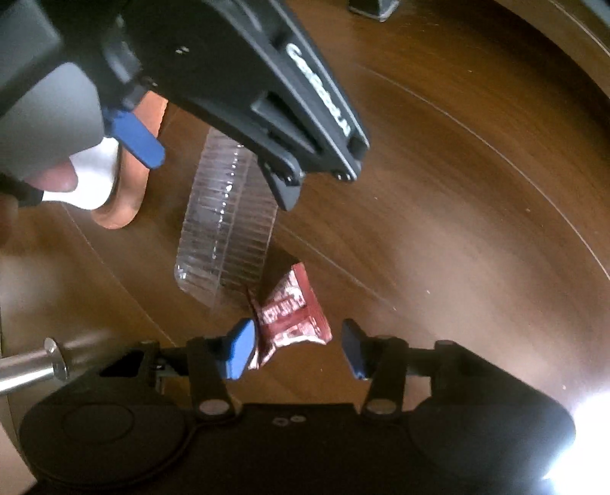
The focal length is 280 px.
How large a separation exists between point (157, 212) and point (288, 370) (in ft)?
0.575

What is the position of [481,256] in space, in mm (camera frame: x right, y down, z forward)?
(129, -2, 171)

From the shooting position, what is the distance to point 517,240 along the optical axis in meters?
0.163

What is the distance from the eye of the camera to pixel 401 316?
0.187m

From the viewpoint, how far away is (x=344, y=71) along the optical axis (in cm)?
18.4

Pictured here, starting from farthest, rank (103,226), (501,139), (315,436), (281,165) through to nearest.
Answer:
(103,226) → (501,139) → (281,165) → (315,436)

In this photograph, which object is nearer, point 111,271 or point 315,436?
point 315,436

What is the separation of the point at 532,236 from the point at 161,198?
12.10 inches

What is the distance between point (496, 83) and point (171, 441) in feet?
0.920

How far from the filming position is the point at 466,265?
175 millimetres

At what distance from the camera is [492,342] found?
171 millimetres

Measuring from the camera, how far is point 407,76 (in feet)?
0.568

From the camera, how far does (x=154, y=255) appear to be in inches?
9.12

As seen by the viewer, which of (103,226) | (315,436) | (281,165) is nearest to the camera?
(315,436)

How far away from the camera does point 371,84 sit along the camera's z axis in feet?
0.591

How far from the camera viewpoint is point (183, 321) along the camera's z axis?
0.229m

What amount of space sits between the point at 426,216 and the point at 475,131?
0.261 ft

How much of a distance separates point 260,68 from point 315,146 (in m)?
0.038

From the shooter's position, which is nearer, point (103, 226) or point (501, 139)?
point (501, 139)

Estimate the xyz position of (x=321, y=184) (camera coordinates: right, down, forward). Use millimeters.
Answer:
(16, -52, 195)

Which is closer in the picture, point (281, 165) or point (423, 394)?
point (281, 165)

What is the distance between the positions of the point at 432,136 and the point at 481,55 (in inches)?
4.12

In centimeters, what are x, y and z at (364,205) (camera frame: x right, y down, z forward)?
(4.5, -3.6, 18.9)
